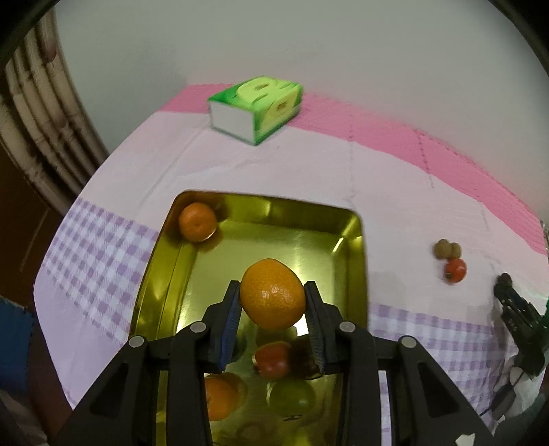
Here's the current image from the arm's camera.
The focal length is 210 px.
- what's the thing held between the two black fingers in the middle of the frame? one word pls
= Orange
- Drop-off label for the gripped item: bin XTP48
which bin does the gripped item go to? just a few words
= Bin XTP48
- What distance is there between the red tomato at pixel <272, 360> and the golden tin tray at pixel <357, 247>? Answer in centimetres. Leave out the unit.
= 11.8
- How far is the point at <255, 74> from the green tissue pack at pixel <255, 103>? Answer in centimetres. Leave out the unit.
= 22.8
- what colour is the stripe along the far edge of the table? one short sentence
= The stripe is pink.
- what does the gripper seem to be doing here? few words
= Moving fruit at the tray
